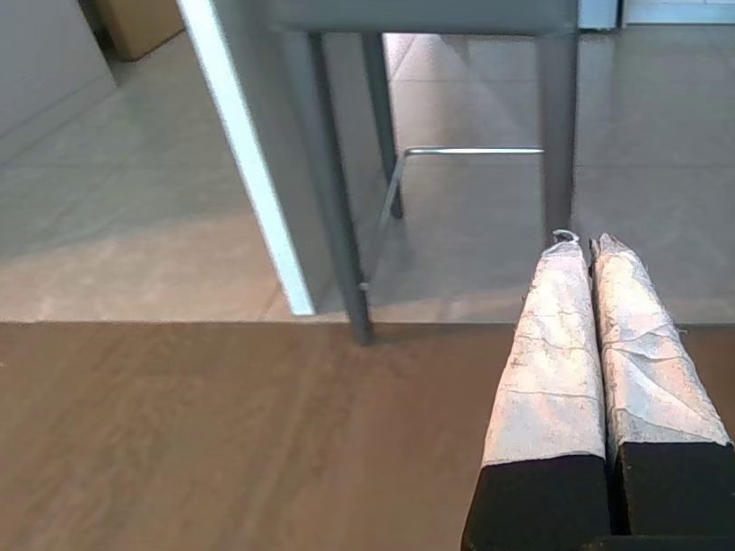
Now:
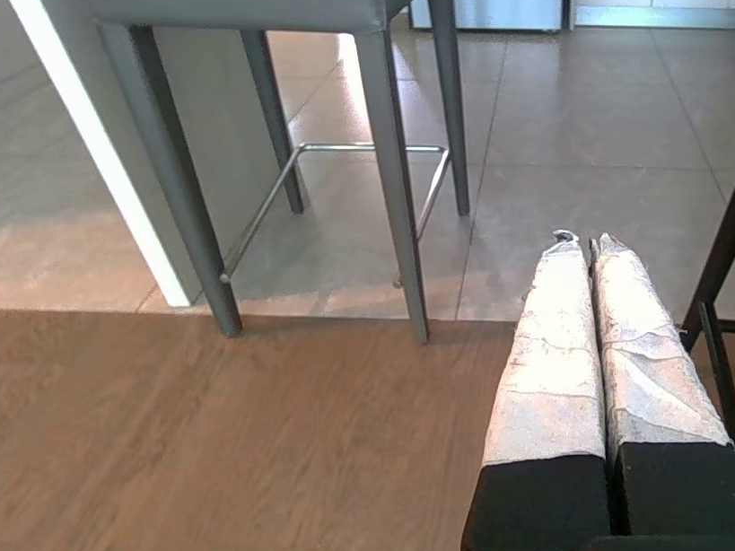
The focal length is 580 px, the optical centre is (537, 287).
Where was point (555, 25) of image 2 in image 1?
[610, 24]
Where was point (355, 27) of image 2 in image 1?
[544, 30]
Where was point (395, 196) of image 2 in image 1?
[556, 199]
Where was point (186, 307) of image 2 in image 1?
[310, 315]
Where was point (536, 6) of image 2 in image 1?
[591, 5]
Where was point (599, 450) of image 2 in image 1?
on the gripper
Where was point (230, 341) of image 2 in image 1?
[363, 349]
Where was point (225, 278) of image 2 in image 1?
[364, 286]
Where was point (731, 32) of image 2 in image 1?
out of view
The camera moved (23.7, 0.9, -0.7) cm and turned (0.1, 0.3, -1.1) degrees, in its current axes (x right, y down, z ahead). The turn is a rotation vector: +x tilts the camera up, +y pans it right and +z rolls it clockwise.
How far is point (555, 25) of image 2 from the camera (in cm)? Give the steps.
In image 1: (610, 24)
Lens distortion: small
Without the rotation = (610, 24) rotated by (-0.1, -0.3, 1.1) degrees = (612, 27)
Disparity in x = 612 - 555 = 57 px
Pixels from centre = 612 - 537 = 75 px
Depth = (focal length × move right - pixels from centre × move ahead) / disparity = (580 × 23.7 - 75 × (-0.7)) / 57 = (13746 - (-52.5)) / 57 = 13798.5 / 57 = 242.1 cm
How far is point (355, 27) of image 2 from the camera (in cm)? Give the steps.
In image 1: (544, 30)
Lens distortion: small
Without the rotation = (544, 30) rotated by (-0.1, -0.3, 1.1) degrees = (546, 31)
Disparity in x = 546 - 355 = 191 px
Pixels from centre = 546 - 537 = 9 px
Depth = (focal length × move right - pixels from centre × move ahead) / disparity = (580 × 23.7 - 9 × (-0.7)) / 191 = (13746 - (-6.3)) / 191 = 13752.3 / 191 = 72.0 cm
